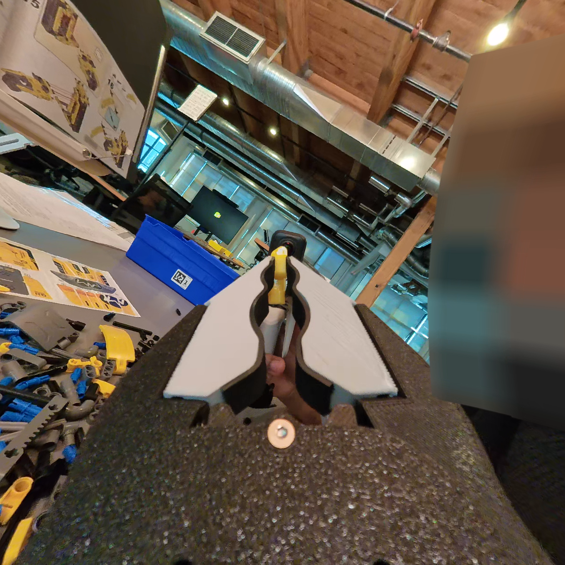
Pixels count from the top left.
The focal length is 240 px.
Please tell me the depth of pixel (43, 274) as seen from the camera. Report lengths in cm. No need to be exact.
27
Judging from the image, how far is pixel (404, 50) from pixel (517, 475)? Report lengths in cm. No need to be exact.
296
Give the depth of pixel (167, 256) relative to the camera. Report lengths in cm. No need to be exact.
53
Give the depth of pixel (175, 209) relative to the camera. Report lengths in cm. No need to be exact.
212
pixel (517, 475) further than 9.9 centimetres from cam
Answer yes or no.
Yes.
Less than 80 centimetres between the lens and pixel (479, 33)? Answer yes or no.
No.
